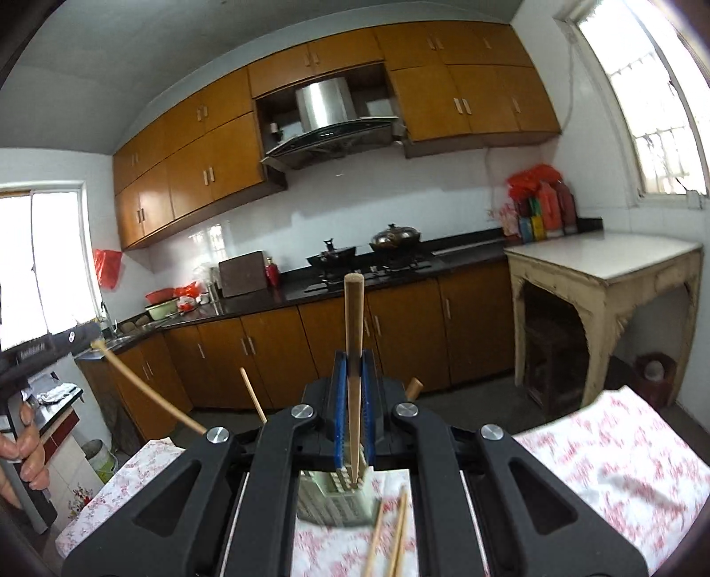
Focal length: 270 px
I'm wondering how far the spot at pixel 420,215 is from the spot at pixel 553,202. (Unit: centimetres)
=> 92.0 cm
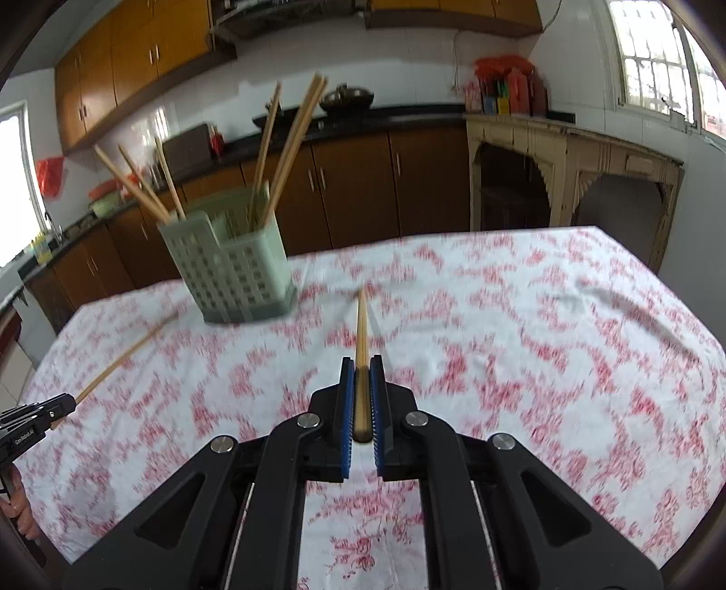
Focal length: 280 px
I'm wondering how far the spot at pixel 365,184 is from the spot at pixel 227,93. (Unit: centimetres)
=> 123.7 cm
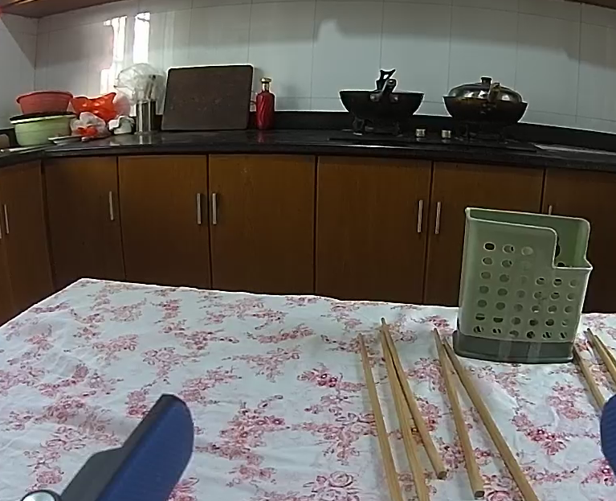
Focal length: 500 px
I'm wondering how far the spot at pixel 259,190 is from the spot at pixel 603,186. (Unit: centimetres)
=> 115.7 cm
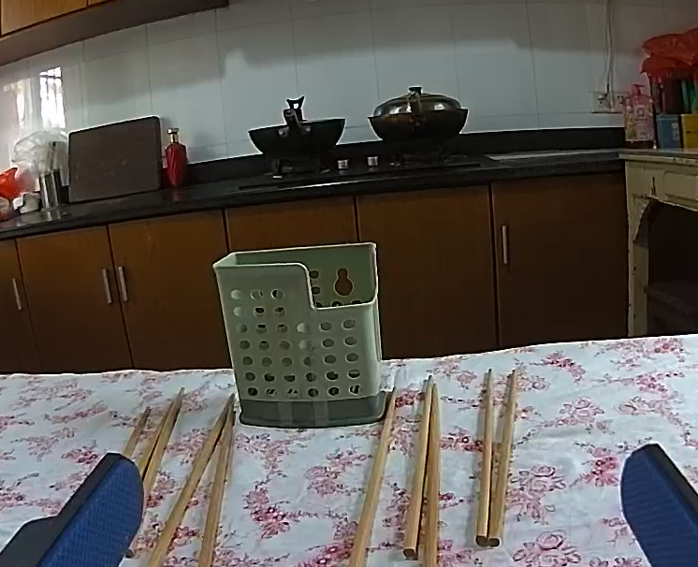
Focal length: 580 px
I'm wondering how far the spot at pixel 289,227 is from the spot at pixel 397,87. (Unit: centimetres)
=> 78.1 cm
